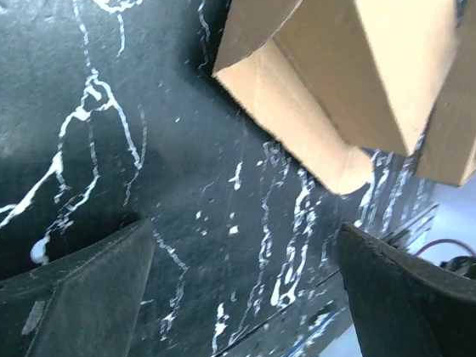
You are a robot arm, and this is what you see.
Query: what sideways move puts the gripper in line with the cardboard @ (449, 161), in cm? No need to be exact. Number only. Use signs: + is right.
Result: +29
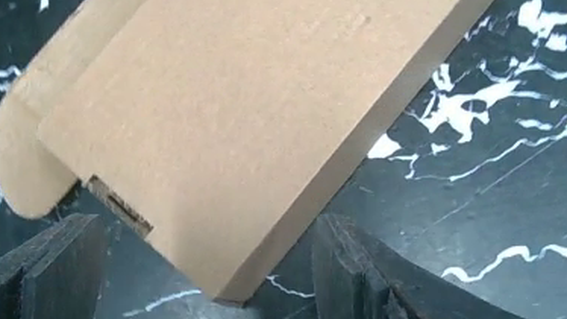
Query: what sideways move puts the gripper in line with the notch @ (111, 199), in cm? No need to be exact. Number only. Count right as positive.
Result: -3
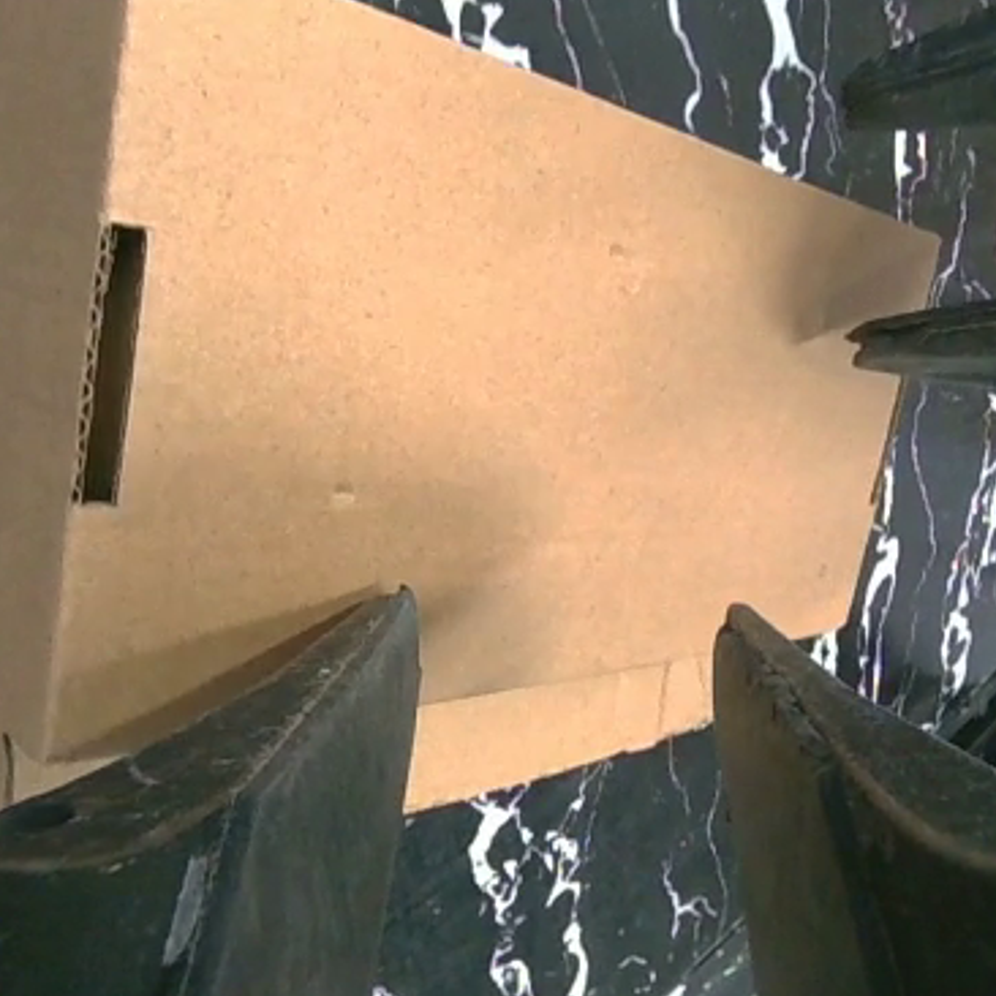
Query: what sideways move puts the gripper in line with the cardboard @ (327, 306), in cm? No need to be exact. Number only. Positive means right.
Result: -3
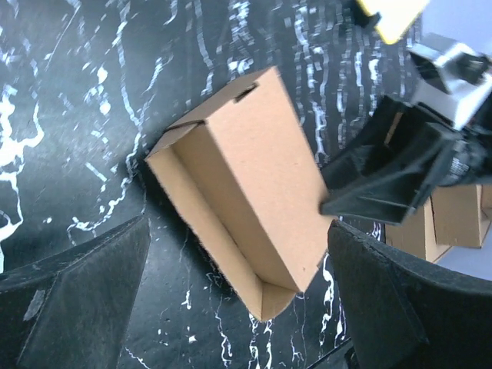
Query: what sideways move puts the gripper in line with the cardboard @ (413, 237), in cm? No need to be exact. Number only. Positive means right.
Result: +28
